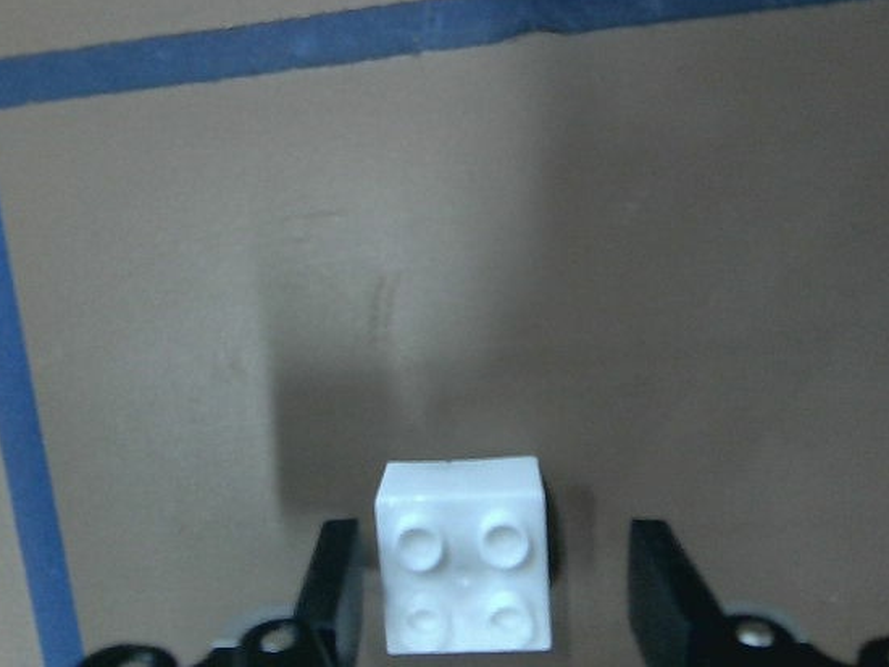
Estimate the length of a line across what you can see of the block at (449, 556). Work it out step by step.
Actual span ~ 3.3 cm
Edge pixels: (379, 559), (545, 553)
Span in pixels = sqrt((545 - 379)**2 + (559 - 553)**2) = 166 px
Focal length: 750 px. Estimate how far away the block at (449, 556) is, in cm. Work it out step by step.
Depth = focal length * actual span / span in pixels = 750 * 3.3 / 166 = 14.9 cm
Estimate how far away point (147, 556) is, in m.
0.172
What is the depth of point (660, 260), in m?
0.157
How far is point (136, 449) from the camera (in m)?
0.169
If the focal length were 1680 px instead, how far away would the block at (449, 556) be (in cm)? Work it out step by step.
Depth = focal length * actual span / span in pixels = 1680 * 3.3 / 166 = 33.4 cm
